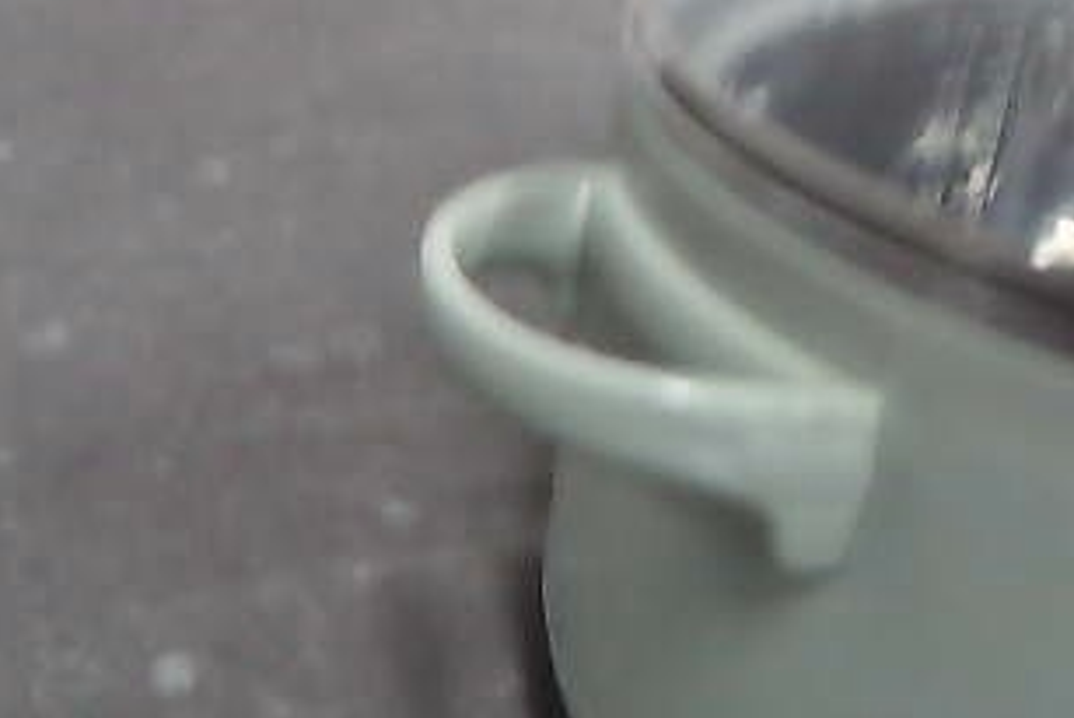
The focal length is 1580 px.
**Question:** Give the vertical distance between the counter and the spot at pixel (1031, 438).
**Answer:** roughly 12.6 cm

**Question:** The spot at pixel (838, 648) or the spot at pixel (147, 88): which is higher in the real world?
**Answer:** the spot at pixel (838, 648)

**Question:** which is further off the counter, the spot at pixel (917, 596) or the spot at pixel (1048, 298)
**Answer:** the spot at pixel (1048, 298)

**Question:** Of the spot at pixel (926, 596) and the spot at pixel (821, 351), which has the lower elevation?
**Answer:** the spot at pixel (926, 596)

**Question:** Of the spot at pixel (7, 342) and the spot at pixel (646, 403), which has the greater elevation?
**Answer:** the spot at pixel (646, 403)

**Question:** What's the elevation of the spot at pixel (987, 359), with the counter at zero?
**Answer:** roughly 13.2 cm

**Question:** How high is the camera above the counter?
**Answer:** roughly 21.4 cm

